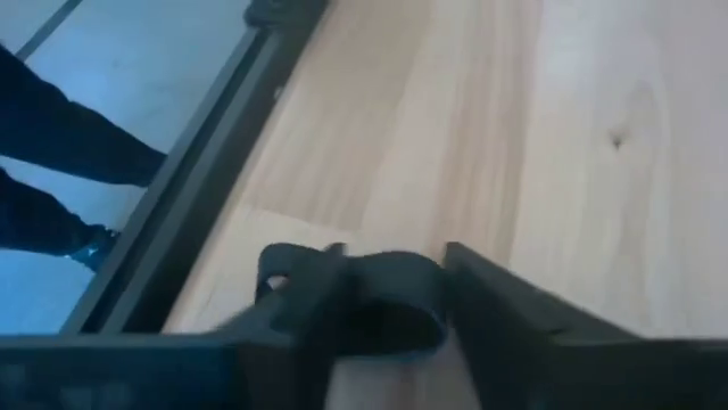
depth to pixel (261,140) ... 0.11 m
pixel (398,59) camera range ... 0.12 m
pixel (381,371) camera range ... 0.08 m
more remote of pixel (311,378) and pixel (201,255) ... pixel (201,255)
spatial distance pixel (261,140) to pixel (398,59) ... 0.05 m
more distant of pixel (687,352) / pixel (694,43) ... pixel (694,43)
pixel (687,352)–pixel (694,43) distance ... 0.12 m
